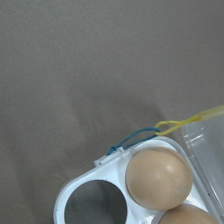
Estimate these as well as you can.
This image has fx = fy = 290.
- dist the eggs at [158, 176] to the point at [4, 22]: 161 mm.
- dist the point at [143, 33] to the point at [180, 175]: 131 mm.
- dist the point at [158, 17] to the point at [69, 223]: 185 mm.
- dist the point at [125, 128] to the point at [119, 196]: 54 mm.
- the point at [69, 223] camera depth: 210 mm.
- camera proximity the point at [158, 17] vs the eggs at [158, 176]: The eggs at [158, 176].
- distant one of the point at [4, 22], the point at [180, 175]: The point at [4, 22].
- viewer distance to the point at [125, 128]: 237 mm.
